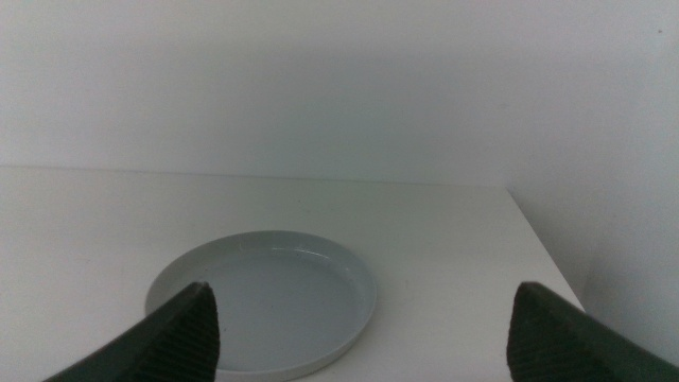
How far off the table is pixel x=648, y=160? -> It's 72 mm up.
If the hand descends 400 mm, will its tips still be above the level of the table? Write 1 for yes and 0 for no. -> 0
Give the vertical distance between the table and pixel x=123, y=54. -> Its height is 157 mm.
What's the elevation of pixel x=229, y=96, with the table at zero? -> It's 111 mm up.
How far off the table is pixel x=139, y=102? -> It's 97 mm up.
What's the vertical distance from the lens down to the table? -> It's 254 mm up.
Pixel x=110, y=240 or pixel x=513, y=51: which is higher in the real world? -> It's pixel x=513, y=51.
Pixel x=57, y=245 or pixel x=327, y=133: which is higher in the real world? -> Pixel x=327, y=133 is higher.
